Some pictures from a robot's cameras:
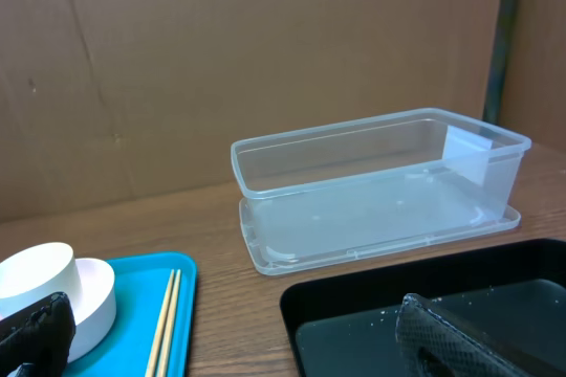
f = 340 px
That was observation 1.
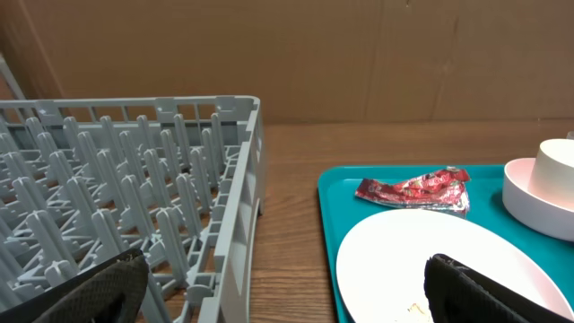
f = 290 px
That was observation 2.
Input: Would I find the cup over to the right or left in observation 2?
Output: right
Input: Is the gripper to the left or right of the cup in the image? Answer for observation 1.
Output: right
